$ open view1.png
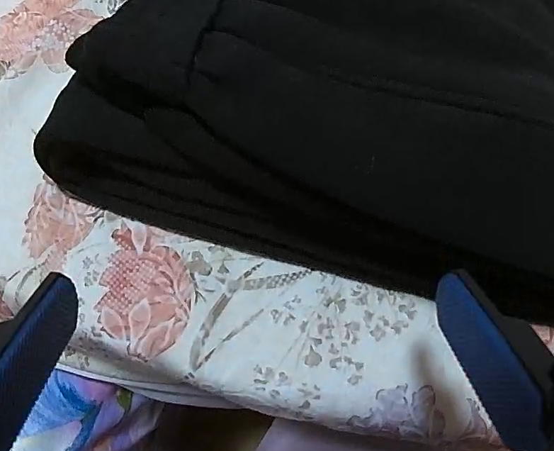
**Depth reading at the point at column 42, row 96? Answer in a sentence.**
Along the camera's viewing axis, the point at column 42, row 96 is 0.218 m out.

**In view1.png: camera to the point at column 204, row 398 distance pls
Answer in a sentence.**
The point at column 204, row 398 is at a depth of 0.180 m.

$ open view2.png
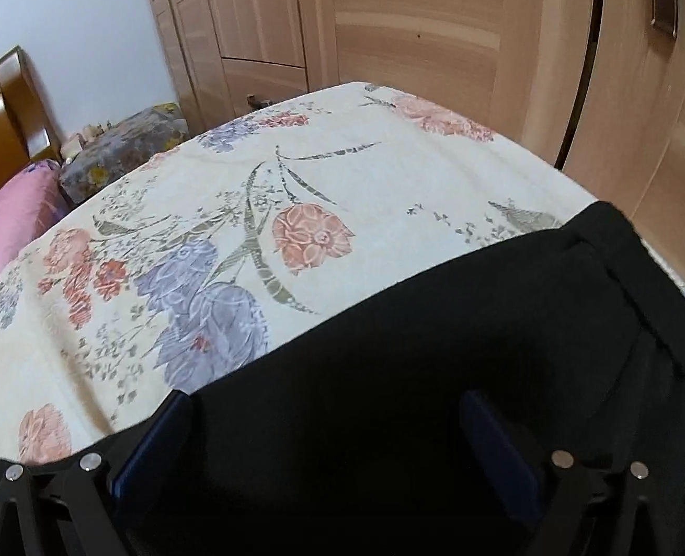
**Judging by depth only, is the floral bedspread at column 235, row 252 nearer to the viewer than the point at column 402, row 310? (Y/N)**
N

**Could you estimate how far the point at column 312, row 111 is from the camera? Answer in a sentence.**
Relative to the camera, the point at column 312, row 111 sits at a depth of 0.285 m.

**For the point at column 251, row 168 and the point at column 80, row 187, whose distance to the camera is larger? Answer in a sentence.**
Of the point at column 251, row 168 and the point at column 80, row 187, the camera is farther from the point at column 80, row 187.

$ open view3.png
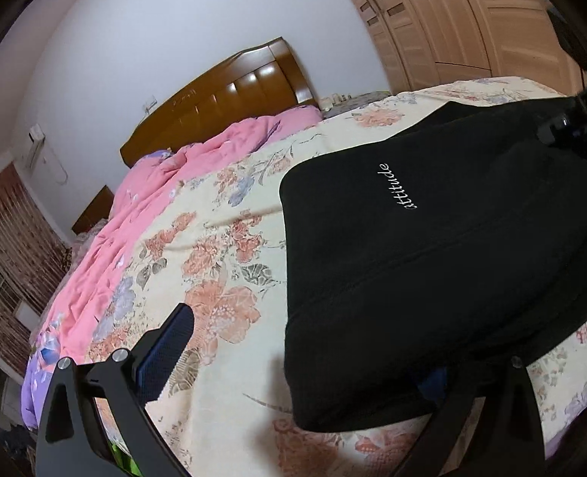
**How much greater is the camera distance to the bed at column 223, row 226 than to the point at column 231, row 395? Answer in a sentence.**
From the camera, the bed at column 223, row 226 is more distant than the point at column 231, row 395 by 0.184 m.

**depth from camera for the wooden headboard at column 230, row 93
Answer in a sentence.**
The camera depth at the wooden headboard at column 230, row 93 is 1.411 m.

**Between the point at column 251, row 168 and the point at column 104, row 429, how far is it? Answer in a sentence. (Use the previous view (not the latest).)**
In the real scene, the point at column 104, row 429 and the point at column 251, row 168 are separated by 0.196 m, point to point.

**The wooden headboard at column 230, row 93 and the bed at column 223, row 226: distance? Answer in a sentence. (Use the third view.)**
Measured point to point, the wooden headboard at column 230, row 93 and the bed at column 223, row 226 are 1.544 m apart.

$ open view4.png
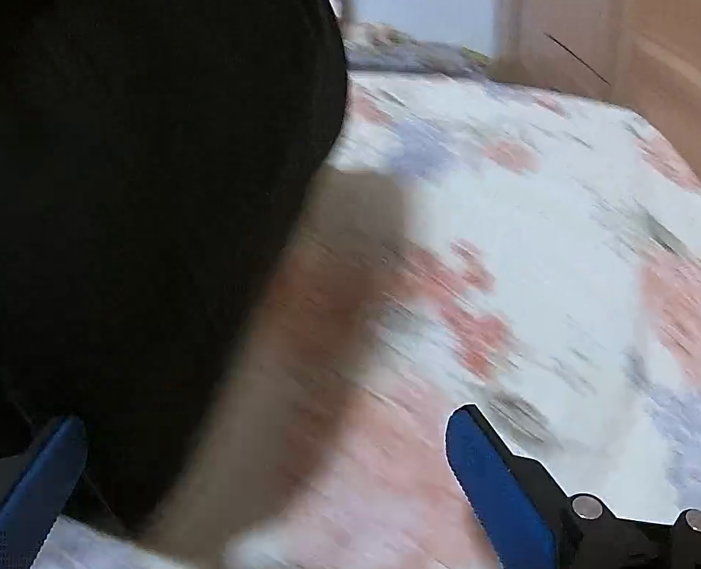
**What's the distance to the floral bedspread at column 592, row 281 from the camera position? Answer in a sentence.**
The distance between the lens and the floral bedspread at column 592, row 281 is 0.238 m.

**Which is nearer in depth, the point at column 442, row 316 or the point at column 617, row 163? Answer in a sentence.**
Measured from the camera, the closer of the point at column 442, row 316 and the point at column 617, row 163 is the point at column 442, row 316.

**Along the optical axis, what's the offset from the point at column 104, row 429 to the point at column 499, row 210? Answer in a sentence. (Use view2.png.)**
The extra depth of the point at column 499, row 210 over the point at column 104, row 429 is 0.078 m.

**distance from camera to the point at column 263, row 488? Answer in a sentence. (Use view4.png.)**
The point at column 263, row 488 is at a depth of 0.157 m.

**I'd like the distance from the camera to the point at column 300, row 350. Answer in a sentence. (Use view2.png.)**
The point at column 300, row 350 is at a depth of 0.106 m.

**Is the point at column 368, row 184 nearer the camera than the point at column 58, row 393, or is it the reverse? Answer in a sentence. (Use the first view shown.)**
The point at column 368, row 184 and the point at column 58, row 393 differ in depth, and the closer of them is the point at column 368, row 184.

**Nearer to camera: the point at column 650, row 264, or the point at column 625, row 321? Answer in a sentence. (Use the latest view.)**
Of the point at column 650, row 264 and the point at column 625, row 321, the lower depth value goes to the point at column 625, row 321.

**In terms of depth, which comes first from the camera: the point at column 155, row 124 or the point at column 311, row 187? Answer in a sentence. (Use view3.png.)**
Comparing the point at column 155, row 124 with the point at column 311, row 187, the nearer to the camera is the point at column 311, row 187.

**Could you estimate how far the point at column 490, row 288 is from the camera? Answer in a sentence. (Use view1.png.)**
The z-distance from the camera to the point at column 490, row 288 is 0.159 m.

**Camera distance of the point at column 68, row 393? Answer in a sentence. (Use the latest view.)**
Along the camera's viewing axis, the point at column 68, row 393 is 0.098 m out.

